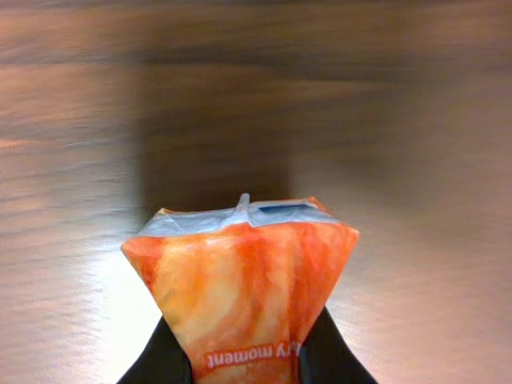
<question>gap between jaw tips and the red packet in cm? A rough figure will do. Digits only.</question>
<answer>4</answer>
